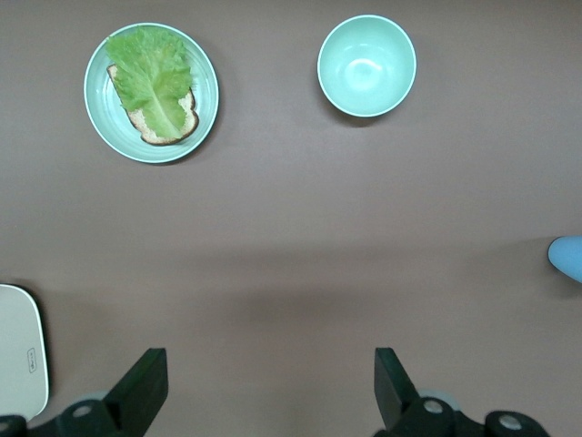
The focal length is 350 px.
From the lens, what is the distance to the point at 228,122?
1.788 ft

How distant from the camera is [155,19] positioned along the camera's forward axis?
1.731ft

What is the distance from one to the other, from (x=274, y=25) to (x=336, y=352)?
528 millimetres

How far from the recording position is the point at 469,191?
0.554 m

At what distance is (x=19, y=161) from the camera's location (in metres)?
0.556

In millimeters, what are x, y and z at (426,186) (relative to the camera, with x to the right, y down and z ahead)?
(208, -57, 554)

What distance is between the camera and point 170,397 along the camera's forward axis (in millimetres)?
606

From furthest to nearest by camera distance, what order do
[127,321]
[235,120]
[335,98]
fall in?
[127,321]
[235,120]
[335,98]

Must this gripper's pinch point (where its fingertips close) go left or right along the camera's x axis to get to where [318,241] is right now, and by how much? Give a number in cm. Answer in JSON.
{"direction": "right", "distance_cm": 5.0}

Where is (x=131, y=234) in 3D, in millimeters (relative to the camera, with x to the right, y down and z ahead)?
(-264, 19, 570)

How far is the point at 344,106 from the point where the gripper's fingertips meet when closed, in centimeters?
42.0

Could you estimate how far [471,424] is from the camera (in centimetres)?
10.4

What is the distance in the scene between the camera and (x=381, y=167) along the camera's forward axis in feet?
1.809

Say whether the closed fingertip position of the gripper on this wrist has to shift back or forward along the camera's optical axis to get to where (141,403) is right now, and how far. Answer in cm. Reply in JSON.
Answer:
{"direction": "back", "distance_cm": 3.9}

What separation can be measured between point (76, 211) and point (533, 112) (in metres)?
0.735

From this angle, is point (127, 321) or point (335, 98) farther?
point (127, 321)

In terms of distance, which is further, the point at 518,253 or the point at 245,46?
the point at 518,253

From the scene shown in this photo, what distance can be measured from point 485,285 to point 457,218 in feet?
0.397

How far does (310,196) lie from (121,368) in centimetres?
43.7

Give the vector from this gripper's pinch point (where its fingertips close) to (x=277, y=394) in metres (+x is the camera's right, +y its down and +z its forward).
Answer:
(-0.017, 0.233, 0.438)

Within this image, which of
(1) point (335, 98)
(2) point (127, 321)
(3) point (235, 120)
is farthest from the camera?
(2) point (127, 321)

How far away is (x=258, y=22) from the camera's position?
1.724 ft

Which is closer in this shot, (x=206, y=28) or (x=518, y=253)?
(x=206, y=28)

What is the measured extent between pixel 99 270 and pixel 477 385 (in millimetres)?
666

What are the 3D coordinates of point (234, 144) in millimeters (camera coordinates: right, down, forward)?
(-93, -122, 549)

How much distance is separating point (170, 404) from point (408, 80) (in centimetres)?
64.6

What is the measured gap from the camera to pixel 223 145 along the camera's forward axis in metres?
0.550
